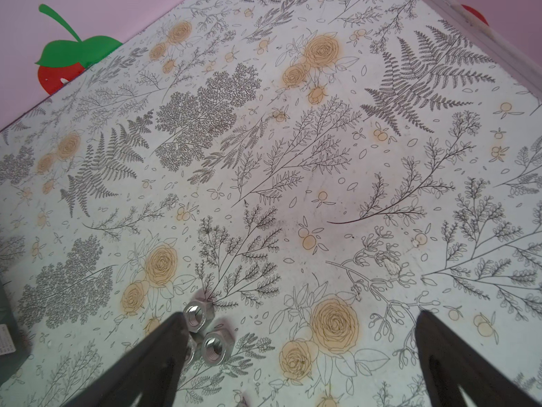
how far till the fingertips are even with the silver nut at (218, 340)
0.068 meters ahead.

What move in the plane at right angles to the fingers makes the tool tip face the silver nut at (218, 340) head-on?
Shift it 0.074 meters to the left and 0.113 meters down.

